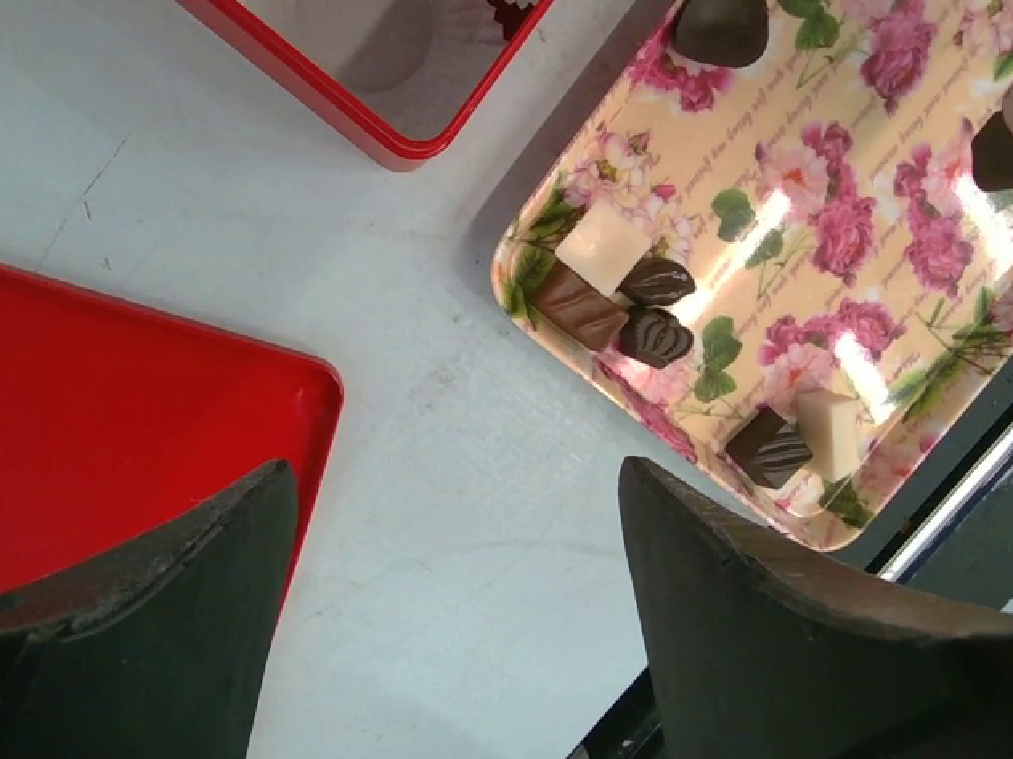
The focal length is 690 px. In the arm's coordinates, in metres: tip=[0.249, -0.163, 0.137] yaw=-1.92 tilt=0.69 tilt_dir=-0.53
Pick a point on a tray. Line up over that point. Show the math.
Tray: pixel (882, 276)
Going straight down, the gripper lands at: (409, 363)
Gap right in the image ≈ 0.204 m
Gap up in the image ≈ 0.034 m
Image right, in the arm's axes = (cos(yaw), sin(yaw)) = (cos(-1.92), sin(-1.92)) = (-0.342, -0.940)
Image up, in the arm's axes = (-sin(yaw), cos(yaw)) = (0.940, -0.342)
Move = gap right × image right + gap up × image up = 0.204 × (-0.342, -0.940) + 0.034 × (0.940, -0.342) = (-0.038, -0.203) m
Target = tip + move = (0.249, -0.163) + (-0.038, -0.203) = (0.211, -0.366) m
Length of the move = √((-0.038)² + (-0.203)²) = 0.207 m
Already lined up (within 0.02 m)? 0.207 ≥ 0.02, so no
